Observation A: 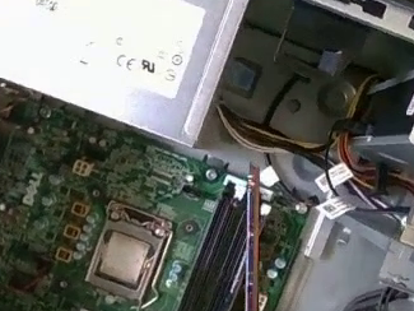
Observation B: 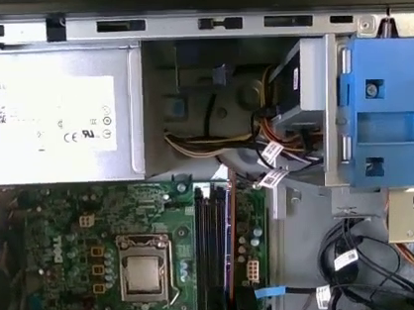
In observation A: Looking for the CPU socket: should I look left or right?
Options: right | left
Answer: left
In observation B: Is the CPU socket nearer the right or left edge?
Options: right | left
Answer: left
